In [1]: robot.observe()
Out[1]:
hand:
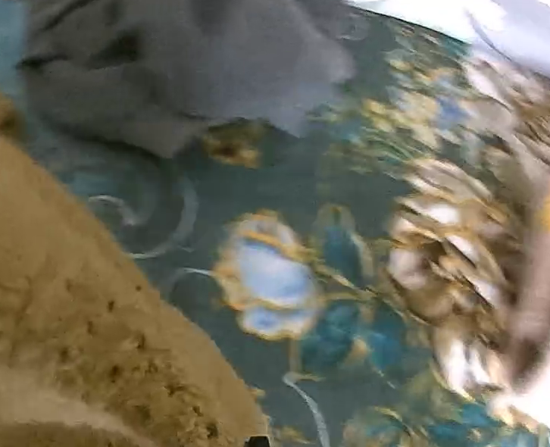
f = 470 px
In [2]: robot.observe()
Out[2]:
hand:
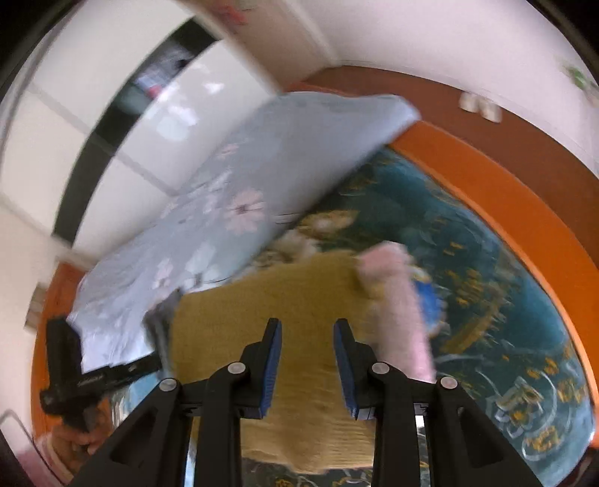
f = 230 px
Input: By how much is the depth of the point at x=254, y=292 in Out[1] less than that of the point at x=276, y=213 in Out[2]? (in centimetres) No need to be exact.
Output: 22 cm
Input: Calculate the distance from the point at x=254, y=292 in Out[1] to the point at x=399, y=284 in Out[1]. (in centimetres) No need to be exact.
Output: 11 cm
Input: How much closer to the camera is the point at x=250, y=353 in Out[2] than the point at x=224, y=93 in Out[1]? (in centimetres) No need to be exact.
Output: 21 cm
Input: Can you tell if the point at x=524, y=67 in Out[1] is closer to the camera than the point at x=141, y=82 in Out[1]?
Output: no
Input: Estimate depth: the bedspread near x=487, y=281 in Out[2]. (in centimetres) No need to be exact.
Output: 26 cm
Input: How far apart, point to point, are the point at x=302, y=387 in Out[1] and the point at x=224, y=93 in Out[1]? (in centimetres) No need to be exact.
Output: 20 cm
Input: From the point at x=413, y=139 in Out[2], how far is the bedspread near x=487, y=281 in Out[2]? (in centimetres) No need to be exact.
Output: 36 cm
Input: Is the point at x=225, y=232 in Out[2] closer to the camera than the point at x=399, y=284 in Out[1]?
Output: no
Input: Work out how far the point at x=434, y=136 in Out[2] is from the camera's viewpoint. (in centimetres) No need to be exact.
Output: 41 cm
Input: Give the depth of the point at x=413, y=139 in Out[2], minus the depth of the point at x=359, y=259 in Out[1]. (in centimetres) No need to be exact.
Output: 11 cm
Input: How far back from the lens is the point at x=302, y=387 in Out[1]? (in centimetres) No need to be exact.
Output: 29 cm
